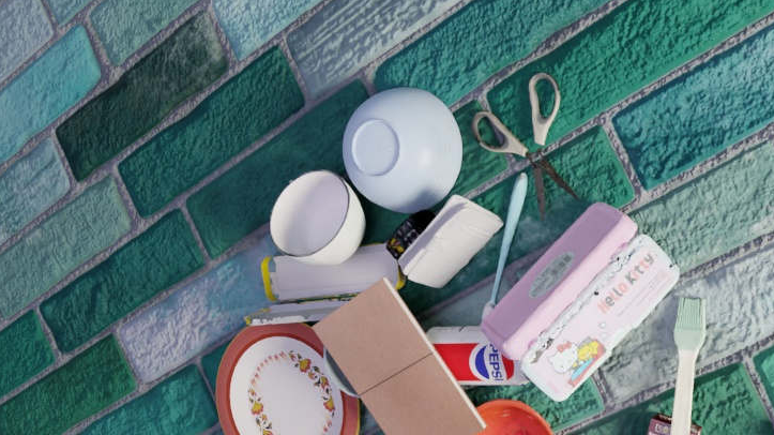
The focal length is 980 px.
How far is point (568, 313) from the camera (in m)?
1.028
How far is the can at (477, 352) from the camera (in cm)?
115.0
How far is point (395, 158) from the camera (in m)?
1.119
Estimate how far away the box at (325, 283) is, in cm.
122.5
